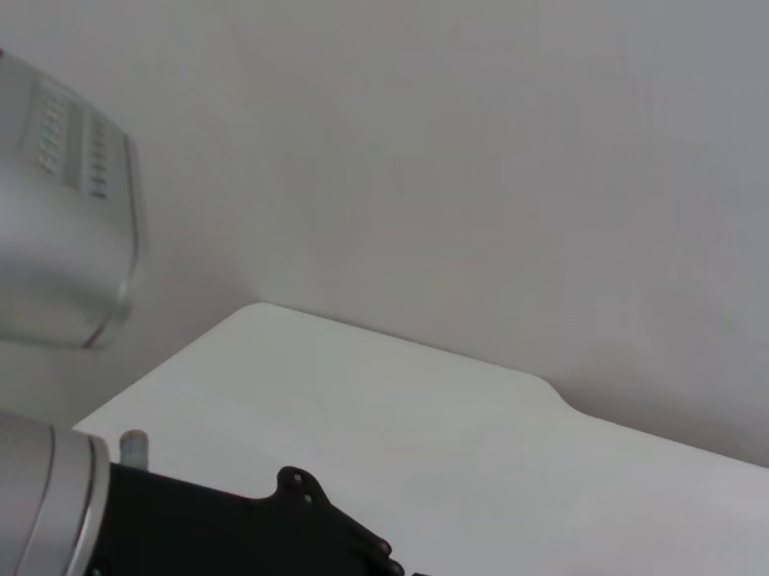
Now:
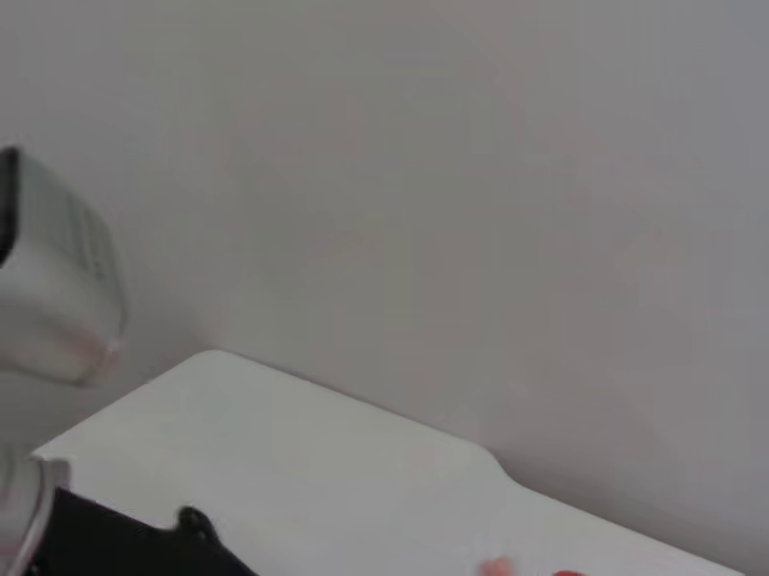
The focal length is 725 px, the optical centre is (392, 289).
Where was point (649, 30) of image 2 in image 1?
out of view
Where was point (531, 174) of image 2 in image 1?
[570, 67]
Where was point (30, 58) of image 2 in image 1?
[39, 18]
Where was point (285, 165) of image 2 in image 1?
[305, 96]
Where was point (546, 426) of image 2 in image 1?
[607, 348]
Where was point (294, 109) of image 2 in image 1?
[308, 32]
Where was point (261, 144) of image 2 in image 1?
[278, 77]
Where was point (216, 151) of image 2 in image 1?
[234, 91]
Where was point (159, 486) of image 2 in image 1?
[212, 441]
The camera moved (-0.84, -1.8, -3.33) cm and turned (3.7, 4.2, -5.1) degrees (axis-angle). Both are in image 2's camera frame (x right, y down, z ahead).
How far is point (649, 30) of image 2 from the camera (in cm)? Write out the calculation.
Same point in image 1: out of view, so can't triangulate
Estimated depth ≈ 37.8 cm
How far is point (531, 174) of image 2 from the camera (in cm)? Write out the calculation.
Same point in image 1: (570, 67)
Lens distortion: small
With the camera's turn undone = (570, 67) rotated by (-3.7, -4.2, 5.1) degrees = (528, 134)
Shift in y = 134 - 174 = -40 px
Pixels from centre = 134 - 289 = -155 px
Depth = (focal length · move down - pixels from centre · move ahead) / shift = (725 · (-1.8) - (-155) · (-3.33)) / (-40) = (-1305 - 516.15) / (-40) = -1821.15 / (-40) = 45.5 cm
